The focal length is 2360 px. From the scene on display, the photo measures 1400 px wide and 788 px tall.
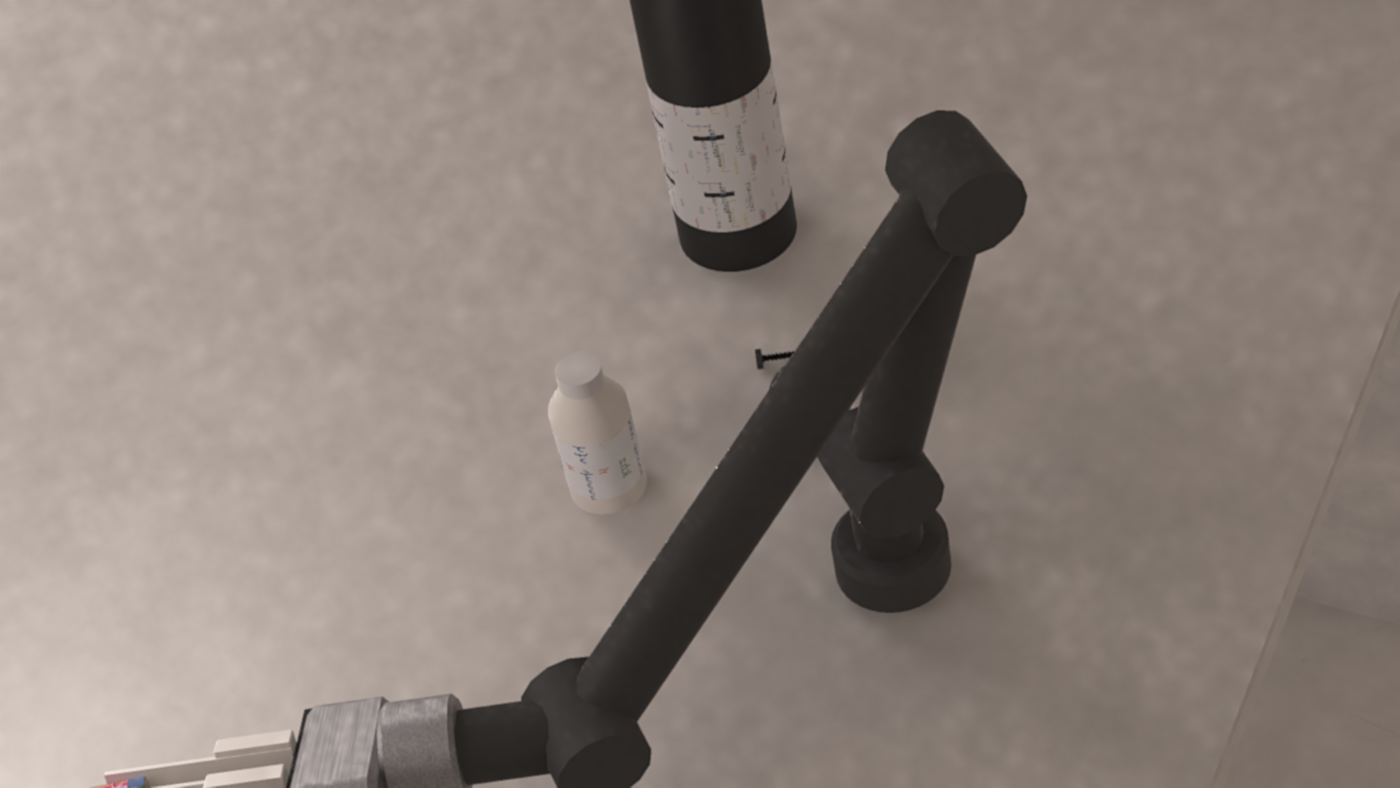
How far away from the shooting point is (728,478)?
130.1 centimetres

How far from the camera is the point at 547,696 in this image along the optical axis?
1321mm

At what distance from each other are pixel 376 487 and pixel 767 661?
320mm

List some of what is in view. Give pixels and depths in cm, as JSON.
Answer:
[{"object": "bolt", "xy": [770, 357], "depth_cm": 163.7}]

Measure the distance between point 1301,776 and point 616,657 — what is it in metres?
1.210

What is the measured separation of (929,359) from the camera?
4.439ft

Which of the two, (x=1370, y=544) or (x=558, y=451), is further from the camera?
(x=1370, y=544)

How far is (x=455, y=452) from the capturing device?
64.18 inches

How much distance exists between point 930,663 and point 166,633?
0.504 m

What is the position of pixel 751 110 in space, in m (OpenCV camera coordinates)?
(0.035, -0.194, 1.616)

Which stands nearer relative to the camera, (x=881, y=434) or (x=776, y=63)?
(x=881, y=434)

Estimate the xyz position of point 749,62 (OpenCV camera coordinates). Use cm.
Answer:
(3.3, -22.3, 159.1)

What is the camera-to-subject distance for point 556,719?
4.298ft

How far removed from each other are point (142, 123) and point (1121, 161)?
2.610ft

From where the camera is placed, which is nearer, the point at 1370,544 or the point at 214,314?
the point at 214,314

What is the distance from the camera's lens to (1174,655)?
4.679 ft

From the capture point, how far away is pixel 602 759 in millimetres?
1304

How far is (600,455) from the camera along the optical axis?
1529 mm
